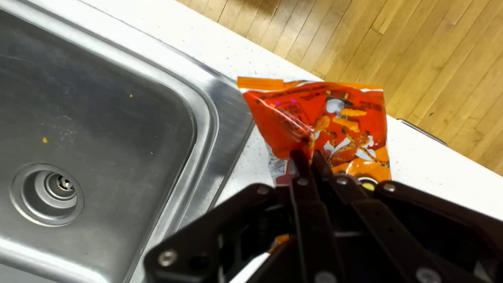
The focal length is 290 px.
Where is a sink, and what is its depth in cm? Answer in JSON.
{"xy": [98, 133], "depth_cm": 43.6}
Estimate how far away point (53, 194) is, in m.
0.491
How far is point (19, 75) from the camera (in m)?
0.401
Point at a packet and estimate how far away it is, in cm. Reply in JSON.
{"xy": [353, 118], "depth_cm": 17.1}
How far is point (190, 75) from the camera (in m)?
0.288
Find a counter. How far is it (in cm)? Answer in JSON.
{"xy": [428, 177], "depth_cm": 34.2}
